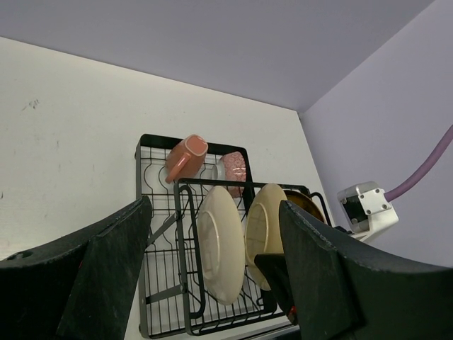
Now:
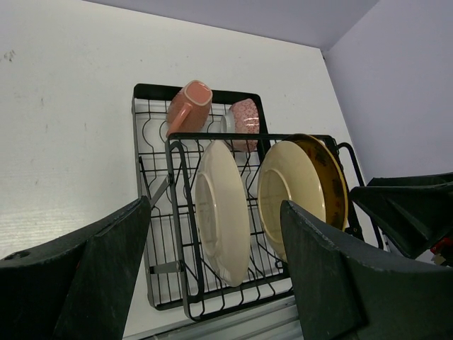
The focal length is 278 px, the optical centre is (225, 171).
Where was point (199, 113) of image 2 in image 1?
[196, 162]
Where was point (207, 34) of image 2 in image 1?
[202, 94]
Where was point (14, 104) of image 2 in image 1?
[33, 145]
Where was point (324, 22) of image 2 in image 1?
[300, 90]
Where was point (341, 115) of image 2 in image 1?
[315, 169]
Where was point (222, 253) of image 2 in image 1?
[221, 275]
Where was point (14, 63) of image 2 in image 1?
[37, 110]
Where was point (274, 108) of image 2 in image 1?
[258, 159]
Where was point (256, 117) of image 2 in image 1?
[243, 168]
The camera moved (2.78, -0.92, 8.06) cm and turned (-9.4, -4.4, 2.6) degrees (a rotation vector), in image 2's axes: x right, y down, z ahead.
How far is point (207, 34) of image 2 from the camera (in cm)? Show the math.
Same point in image 1: (202, 94)
Lens distortion: small
With the camera's turn undone = (202, 94) rotated by (9.4, 4.4, -2.6) degrees = (218, 43)
Disparity in x = 218 - 207 = 11 px
Pixels from centre = 218 - 225 = -7 px
Depth = (focal length × move right - pixels from centre × move ahead) / disparity = (278 × 2.78 - (-7) × 8.06) / 11 = (772.84 - (-56.42)) / 11 = 829.26 / 11 = 75.4 cm
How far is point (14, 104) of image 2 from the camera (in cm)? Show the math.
Same point in image 1: (33, 145)
Lens distortion: small
With the camera's turn undone = (33, 145) rotated by (9.4, 4.4, -2.6) degrees = (57, 108)
Disparity in x = 57 - 14 = 43 px
Pixels from centre = 57 - 225 = -168 px
Depth = (focal length × move right - pixels from centre × move ahead) / disparity = (278 × 2.78 - (-168) × 8.06) / 43 = (772.84 - (-1354.08)) / 43 = 2126.92 / 43 = 49.5 cm
